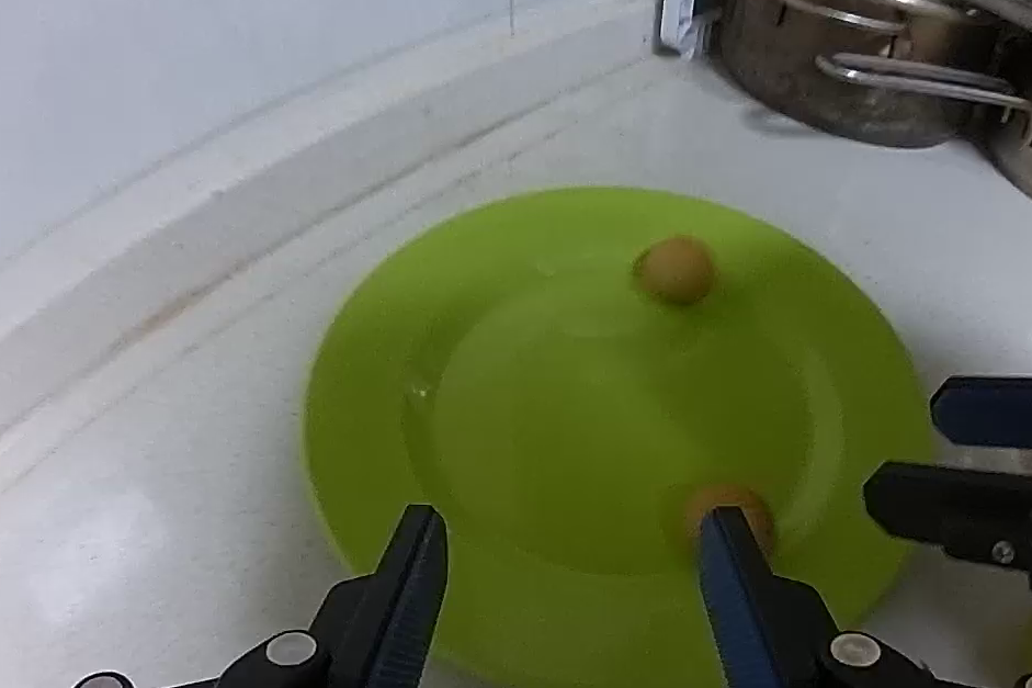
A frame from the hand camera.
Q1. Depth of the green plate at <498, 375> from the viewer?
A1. I'd say 24.8 cm.

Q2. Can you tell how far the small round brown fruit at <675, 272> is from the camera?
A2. Estimated at 27.0 cm.

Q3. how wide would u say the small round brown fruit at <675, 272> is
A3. 3.1 cm

